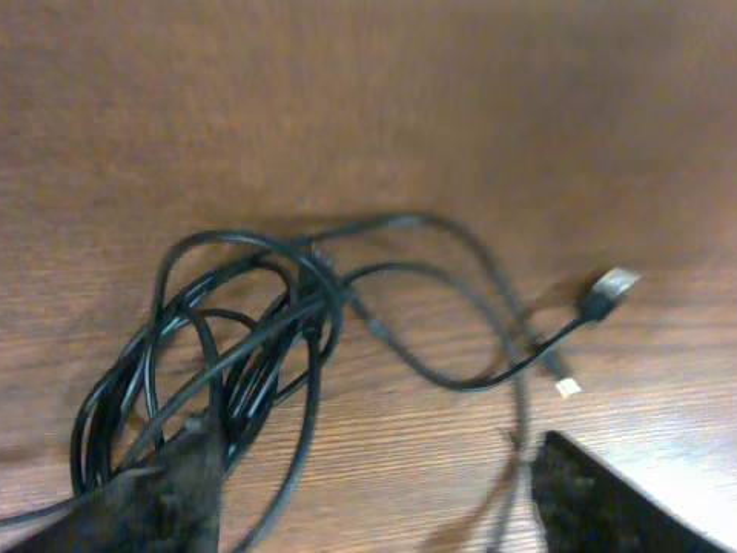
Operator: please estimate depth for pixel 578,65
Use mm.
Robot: 228 mm.
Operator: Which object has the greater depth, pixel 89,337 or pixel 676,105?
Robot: Pixel 676,105.
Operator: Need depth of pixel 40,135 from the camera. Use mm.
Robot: 192 mm.
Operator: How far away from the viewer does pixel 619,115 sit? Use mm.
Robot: 228 mm.
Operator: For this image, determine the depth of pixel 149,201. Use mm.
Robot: 195 mm.
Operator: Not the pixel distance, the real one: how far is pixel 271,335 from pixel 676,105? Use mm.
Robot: 219 mm.
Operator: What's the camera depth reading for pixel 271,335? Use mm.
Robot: 165 mm.
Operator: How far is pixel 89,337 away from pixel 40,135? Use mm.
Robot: 79 mm.
